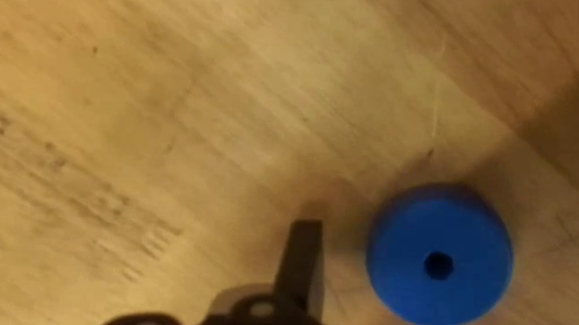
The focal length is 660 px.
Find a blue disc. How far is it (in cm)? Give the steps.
Position in the image: (438, 255)
Edge pixels: (367, 256), (512, 256)
Apparent span = 512 - 367 = 145 px
Real span: about 3.6 cm
Distance = focal length * real span / apparent span = 660 * 3.6 / 145 = 16.4 cm
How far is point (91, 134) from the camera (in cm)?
17.1
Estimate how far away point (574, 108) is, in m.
0.164
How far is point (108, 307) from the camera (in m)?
0.186
